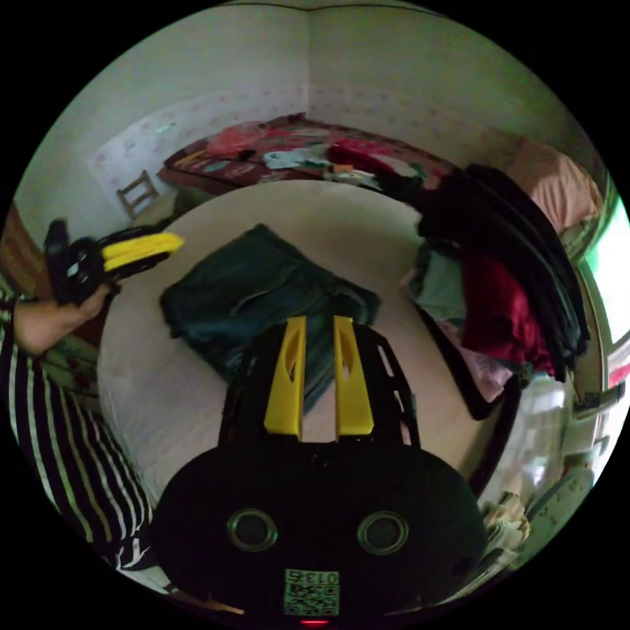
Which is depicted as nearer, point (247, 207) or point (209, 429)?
point (209, 429)

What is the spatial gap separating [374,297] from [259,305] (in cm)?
22.3

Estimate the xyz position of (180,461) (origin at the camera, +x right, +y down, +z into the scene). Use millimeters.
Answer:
(-264, 272, 231)

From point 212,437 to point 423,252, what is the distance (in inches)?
22.35

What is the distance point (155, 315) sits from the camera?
348 millimetres

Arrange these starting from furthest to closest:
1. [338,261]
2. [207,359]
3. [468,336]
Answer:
1. [338,261]
2. [207,359]
3. [468,336]

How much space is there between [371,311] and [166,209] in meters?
1.77

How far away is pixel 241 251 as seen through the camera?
38.3cm

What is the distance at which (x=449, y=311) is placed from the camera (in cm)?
25.1

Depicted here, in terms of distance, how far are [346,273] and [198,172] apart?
56.39 inches

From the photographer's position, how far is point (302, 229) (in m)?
0.47

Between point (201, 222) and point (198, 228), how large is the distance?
35 mm

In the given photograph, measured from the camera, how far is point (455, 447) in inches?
9.94

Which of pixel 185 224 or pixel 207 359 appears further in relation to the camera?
pixel 185 224

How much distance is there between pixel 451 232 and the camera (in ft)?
0.65

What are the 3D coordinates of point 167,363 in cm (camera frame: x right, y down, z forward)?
(-31.6, 9.1, 30.8)

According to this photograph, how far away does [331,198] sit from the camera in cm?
54.2

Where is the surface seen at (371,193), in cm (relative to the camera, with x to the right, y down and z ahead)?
(20.0, -46.8, 57.3)

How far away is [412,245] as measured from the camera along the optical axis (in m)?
0.46

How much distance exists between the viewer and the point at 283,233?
0.46 metres

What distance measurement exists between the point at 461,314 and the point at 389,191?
61.0 cm

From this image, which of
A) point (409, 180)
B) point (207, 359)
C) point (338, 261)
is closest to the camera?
point (207, 359)

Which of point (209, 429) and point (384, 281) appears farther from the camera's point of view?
point (384, 281)
